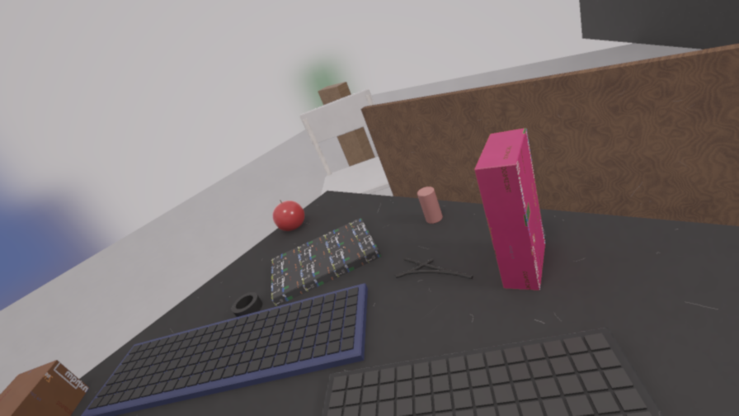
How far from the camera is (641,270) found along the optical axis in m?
0.405

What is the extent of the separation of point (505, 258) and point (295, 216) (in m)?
0.491

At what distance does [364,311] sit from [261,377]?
0.510 feet

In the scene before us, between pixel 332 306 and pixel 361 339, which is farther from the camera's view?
pixel 332 306

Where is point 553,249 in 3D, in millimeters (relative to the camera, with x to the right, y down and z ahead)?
(249, 56, 480)

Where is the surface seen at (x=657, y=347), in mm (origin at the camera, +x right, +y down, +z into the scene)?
(267, 129, 330)

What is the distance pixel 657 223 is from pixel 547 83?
13.16 inches

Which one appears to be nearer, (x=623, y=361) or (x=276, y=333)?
(x=623, y=361)

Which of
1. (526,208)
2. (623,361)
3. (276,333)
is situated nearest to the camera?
(623,361)

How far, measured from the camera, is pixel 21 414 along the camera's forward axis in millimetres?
484

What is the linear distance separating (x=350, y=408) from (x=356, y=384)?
27 millimetres

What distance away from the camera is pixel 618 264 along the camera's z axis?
1.387ft

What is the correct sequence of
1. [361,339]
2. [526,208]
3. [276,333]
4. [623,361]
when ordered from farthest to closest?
[276,333], [361,339], [526,208], [623,361]

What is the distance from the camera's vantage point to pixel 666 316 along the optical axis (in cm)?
35.1

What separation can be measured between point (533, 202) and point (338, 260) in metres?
0.327

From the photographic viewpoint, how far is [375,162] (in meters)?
2.073

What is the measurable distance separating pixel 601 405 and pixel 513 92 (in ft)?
1.944

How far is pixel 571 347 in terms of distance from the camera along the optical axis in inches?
13.40

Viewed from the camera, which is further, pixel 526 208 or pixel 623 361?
pixel 526 208

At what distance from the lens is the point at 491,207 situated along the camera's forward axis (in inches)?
15.55

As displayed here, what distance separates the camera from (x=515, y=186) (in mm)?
368

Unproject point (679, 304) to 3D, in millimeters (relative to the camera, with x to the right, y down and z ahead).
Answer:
(310, 97, 356)

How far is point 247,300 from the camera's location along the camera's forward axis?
62.3 cm
